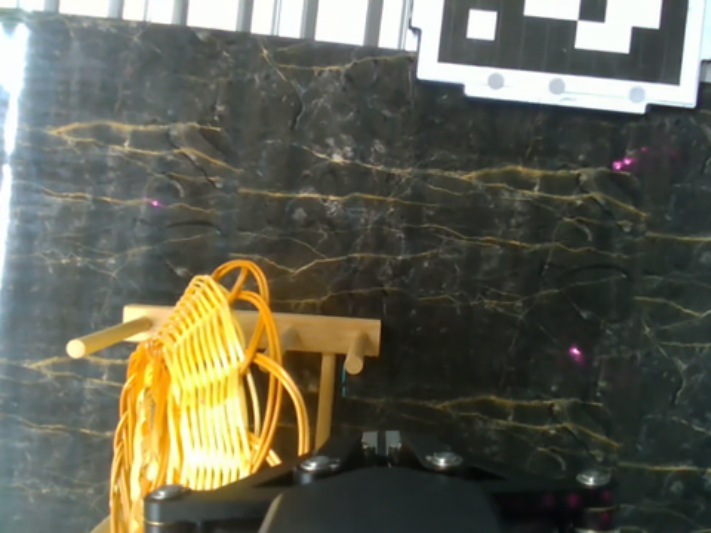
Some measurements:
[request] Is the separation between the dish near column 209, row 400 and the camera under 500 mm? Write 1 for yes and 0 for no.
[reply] 1
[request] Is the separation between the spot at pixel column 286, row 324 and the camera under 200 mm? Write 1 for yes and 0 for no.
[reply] 0
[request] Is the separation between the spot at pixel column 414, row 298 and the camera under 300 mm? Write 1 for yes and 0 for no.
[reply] 0
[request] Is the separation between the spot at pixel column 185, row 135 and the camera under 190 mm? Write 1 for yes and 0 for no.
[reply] 0
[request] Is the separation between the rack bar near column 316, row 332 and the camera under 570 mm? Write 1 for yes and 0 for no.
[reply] 1
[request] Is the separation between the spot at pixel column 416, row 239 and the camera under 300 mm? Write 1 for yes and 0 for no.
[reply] 0
